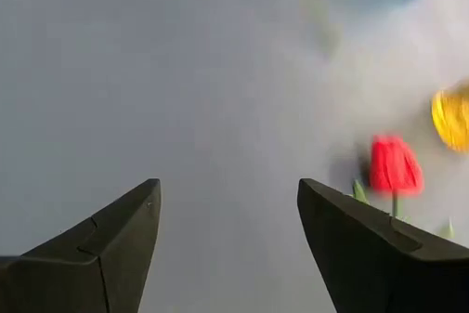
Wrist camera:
Input: For someone facing the lens head-on, which arm, left or right, would have to reach across their body to touch the yellow vase?
Output: Right.
Input: Panning which way, left or right, would bring the yellow vase through the centre of the view before it exits?
Output: Right.
